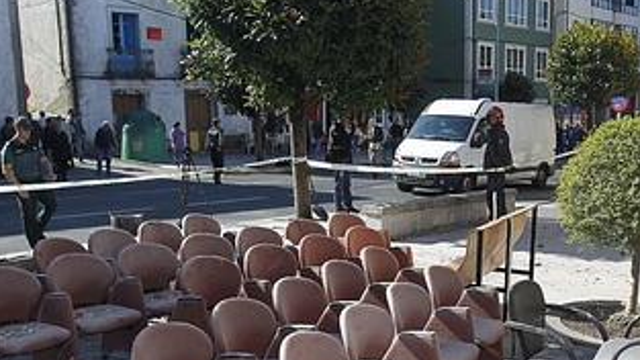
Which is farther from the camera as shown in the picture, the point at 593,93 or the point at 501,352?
the point at 593,93

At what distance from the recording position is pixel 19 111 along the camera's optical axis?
21.7m

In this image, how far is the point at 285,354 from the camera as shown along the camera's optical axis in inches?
162

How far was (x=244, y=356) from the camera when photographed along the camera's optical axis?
14.7ft

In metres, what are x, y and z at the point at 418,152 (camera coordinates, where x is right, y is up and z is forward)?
(2.35, 0.65, 16.81)

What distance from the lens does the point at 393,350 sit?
15.7 ft

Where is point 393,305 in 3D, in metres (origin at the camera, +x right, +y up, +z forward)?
(0.56, -0.94, 5.29)

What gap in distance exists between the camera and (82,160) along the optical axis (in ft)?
83.7

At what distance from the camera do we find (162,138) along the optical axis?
83.4ft

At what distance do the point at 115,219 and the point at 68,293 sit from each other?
8.34ft

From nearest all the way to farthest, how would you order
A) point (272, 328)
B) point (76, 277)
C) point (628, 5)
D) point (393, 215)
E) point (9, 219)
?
1. point (272, 328)
2. point (76, 277)
3. point (393, 215)
4. point (9, 219)
5. point (628, 5)

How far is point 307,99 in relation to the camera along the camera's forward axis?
9.65 m

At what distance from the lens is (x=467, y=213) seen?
13.5 metres

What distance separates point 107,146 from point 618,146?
57.1 feet

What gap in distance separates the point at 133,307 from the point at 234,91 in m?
8.67

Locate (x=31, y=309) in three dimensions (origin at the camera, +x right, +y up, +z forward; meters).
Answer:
(-2.19, -1.01, 5.86)

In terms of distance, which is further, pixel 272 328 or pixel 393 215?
pixel 393 215

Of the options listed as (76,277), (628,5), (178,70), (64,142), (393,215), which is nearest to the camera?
(76,277)

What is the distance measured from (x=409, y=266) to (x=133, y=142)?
64.0ft

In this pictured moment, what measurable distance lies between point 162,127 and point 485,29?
55.3ft

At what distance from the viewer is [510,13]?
3534 centimetres

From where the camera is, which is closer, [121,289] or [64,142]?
[121,289]

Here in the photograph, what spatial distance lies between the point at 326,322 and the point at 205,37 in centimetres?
507
